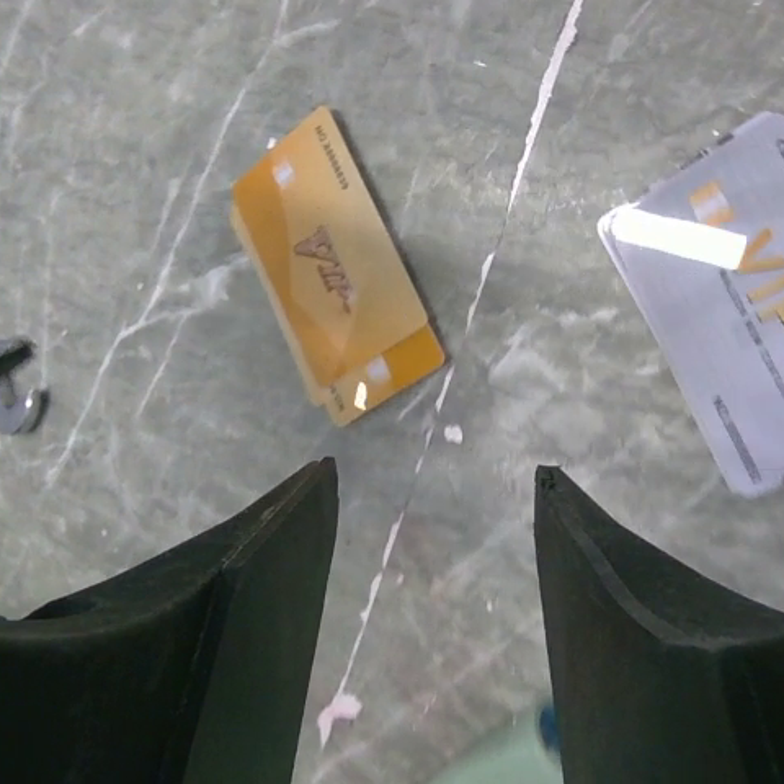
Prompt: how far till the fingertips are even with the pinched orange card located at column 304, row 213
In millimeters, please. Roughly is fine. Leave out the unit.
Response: 129

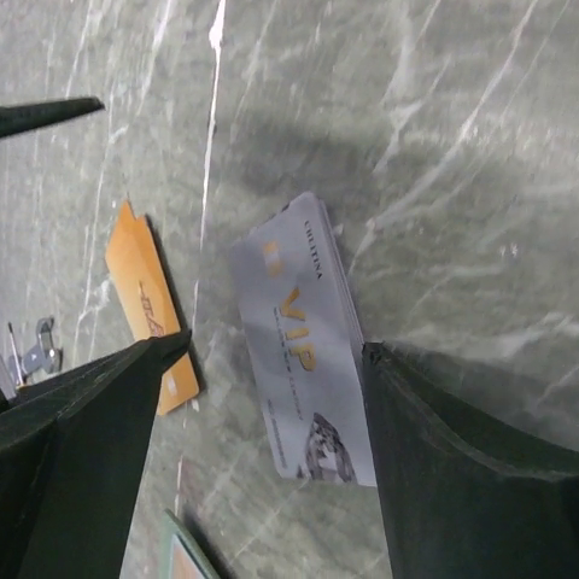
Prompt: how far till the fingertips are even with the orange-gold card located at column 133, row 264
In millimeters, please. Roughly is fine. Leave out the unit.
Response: 107

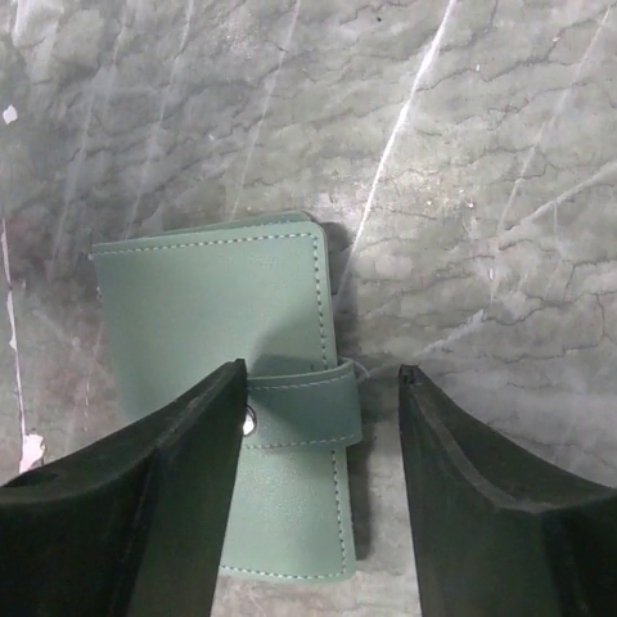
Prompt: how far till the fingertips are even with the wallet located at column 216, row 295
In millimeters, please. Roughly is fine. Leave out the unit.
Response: 22

